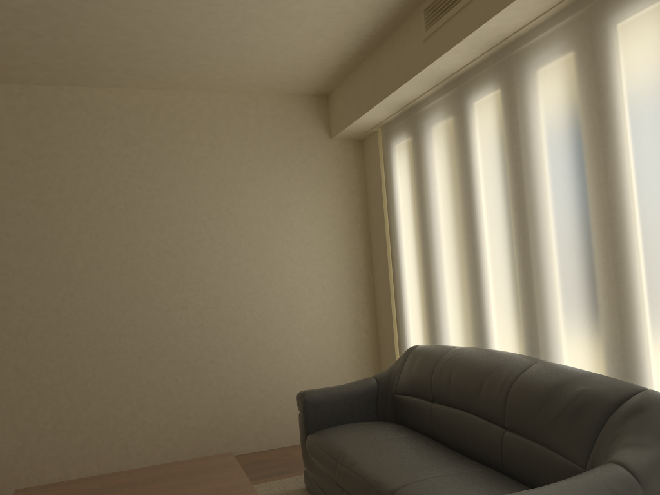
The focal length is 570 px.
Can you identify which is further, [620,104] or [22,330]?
[22,330]

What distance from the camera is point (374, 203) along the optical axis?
16.4ft

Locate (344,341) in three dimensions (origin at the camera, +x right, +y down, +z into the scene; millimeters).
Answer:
(127, 821, 5002)

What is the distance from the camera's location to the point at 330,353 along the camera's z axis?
16.3 feet

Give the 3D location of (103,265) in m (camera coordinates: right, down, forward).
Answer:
(-1.75, 0.14, 4.40)

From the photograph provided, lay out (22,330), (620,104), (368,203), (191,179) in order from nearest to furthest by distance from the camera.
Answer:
1. (620,104)
2. (22,330)
3. (191,179)
4. (368,203)

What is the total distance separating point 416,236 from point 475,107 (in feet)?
3.71

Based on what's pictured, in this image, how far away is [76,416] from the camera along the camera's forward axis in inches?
168

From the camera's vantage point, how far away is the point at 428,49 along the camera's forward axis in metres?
3.41

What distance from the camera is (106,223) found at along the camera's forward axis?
4432 mm

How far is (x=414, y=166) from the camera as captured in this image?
13.9 ft

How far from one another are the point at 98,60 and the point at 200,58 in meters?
0.70

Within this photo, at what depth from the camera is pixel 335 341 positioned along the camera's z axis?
4975 mm

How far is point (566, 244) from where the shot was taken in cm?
282

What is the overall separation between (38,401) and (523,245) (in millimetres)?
3550

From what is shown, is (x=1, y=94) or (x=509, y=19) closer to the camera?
(x=509, y=19)

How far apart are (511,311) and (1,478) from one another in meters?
3.70

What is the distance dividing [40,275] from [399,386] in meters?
2.75

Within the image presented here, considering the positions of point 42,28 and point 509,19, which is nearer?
point 509,19

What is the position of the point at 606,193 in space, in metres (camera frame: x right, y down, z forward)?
(1.24, -0.24, 2.57)

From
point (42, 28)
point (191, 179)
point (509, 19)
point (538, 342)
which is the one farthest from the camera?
point (191, 179)

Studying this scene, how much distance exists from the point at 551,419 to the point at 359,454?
1031 mm

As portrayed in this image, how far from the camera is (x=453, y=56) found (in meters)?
3.30
